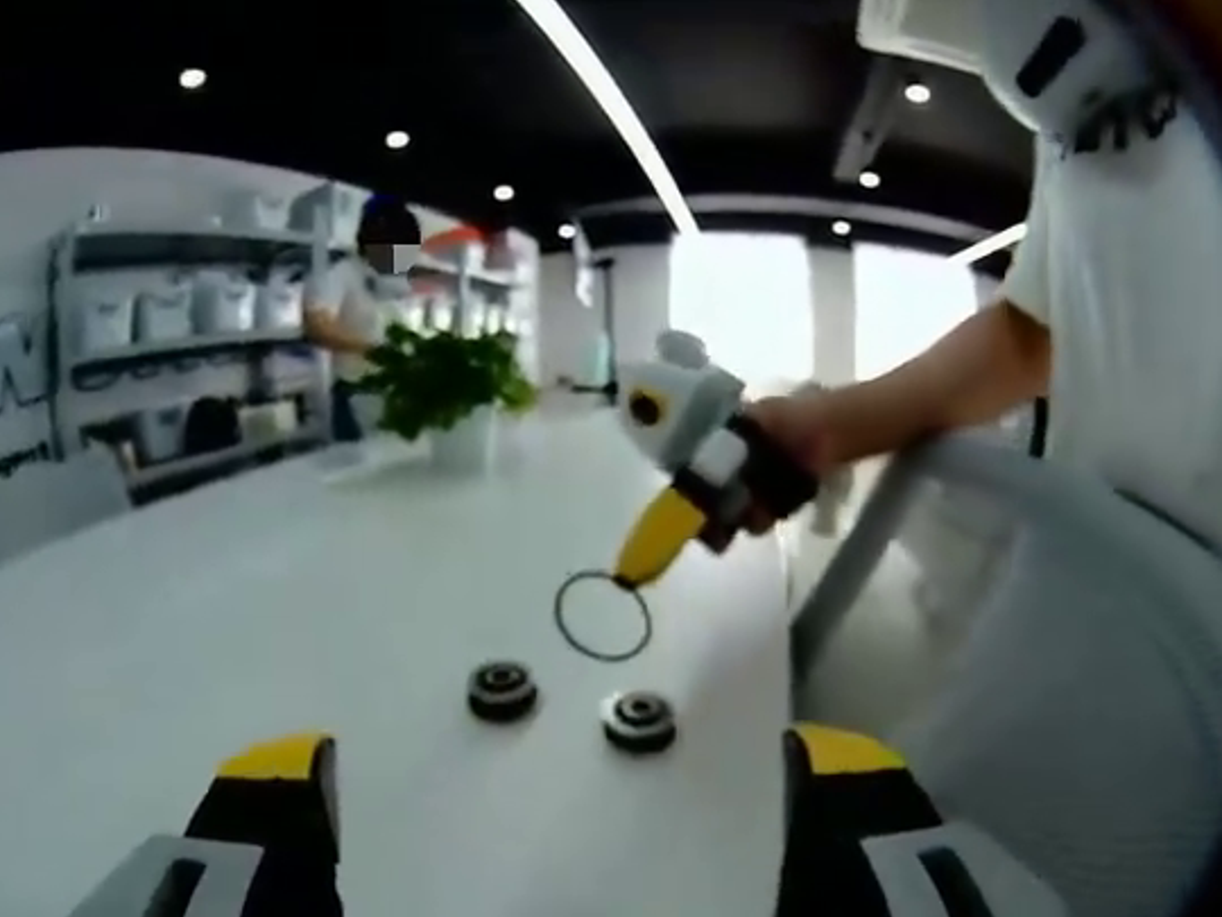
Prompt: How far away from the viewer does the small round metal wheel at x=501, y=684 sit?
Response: ~27.8 centimeters

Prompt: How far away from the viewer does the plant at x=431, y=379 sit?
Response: ~85.3 centimeters

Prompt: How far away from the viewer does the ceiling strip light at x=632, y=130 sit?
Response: ~230.3 centimeters

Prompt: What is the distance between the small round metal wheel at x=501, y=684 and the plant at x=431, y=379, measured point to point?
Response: ~70.3 centimeters

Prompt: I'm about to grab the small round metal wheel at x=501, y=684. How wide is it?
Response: ~4.1 centimeters

